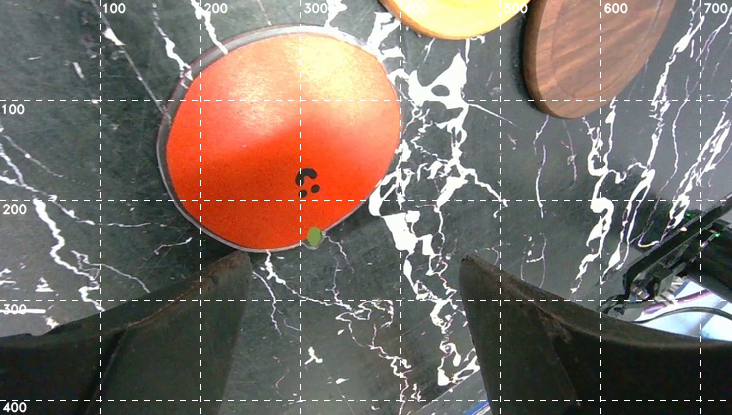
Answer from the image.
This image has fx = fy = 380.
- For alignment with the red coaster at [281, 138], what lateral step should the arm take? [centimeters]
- left: 2.4 cm
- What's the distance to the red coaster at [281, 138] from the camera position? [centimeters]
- 12.7 cm
